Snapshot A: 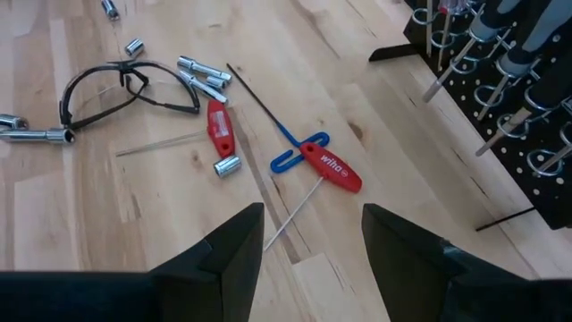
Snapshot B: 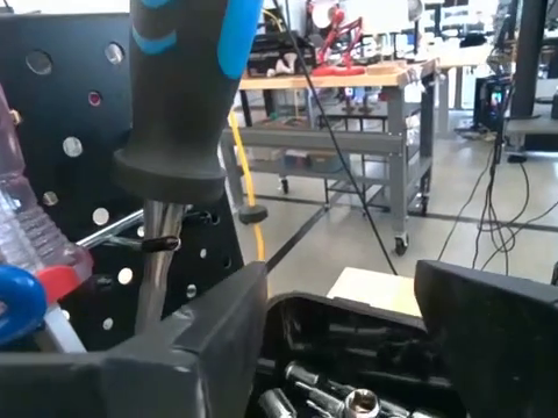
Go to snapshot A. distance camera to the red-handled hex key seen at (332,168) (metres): 0.303
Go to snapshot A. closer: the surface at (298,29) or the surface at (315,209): surface at (315,209)
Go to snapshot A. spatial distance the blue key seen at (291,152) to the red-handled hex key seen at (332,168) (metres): 0.051
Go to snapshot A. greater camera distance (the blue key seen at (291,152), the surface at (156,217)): blue key seen at (291,152)
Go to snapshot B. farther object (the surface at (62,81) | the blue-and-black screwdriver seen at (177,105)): surface at (62,81)
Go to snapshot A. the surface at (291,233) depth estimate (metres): 0.280
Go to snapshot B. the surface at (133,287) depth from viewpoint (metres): 0.148
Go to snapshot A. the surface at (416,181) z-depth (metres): 0.320
